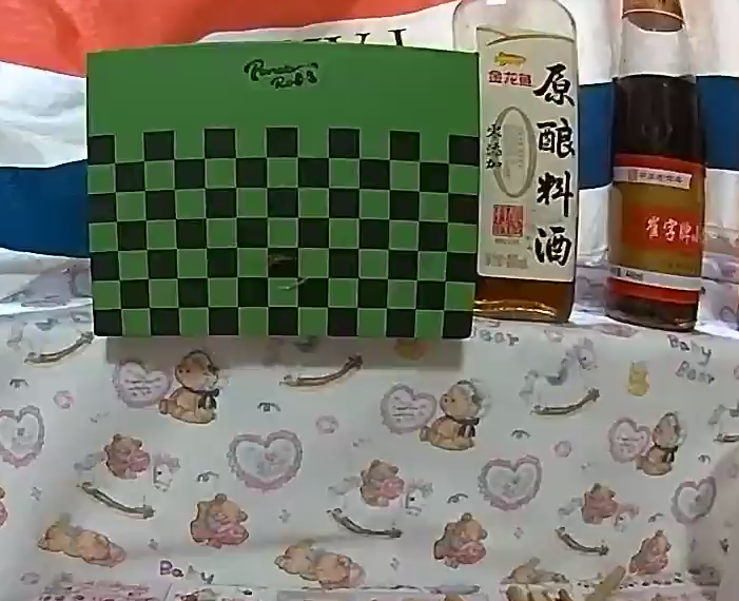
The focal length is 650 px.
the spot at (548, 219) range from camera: 13.7 inches.
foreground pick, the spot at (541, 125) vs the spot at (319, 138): The spot at (319, 138).
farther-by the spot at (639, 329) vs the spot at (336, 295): 2.3 inches.
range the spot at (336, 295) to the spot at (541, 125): 6.1 inches.
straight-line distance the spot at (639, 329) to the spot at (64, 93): 13.5 inches.
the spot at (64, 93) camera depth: 12.6 inches.
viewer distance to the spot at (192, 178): 10.6 inches.
